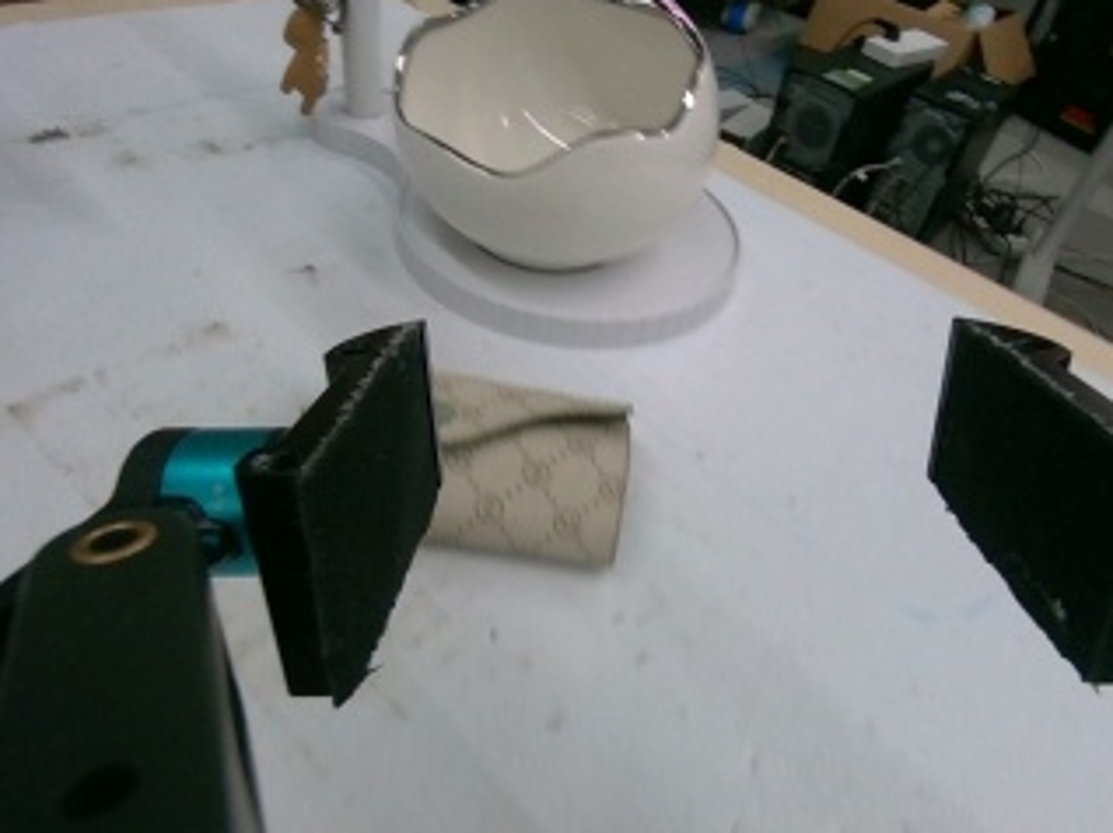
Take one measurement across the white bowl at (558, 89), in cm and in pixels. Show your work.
True size ≈ 12.3 cm
Edge pixels: (397, 131), (715, 131)
Size in pixels = 715 - 397 = 318 px
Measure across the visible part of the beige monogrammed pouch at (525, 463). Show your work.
True size ≈ 5.3 cm
Edge pixels: (513, 551), (536, 388)
Size in pixels = √((536 - 513)² + (551 - 388)²) = 165 px
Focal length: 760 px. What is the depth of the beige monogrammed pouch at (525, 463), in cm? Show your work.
Distance = focal length · true size / size in pixels = 760 · 5.3 / 165 = 24.4 cm
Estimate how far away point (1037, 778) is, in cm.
21.9
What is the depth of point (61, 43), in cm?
44.4
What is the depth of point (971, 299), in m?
0.429
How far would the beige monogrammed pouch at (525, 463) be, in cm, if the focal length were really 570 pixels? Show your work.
Distance = focal length · true size / size in pixels = 570 · 5.3 / 165 = 18.3 cm
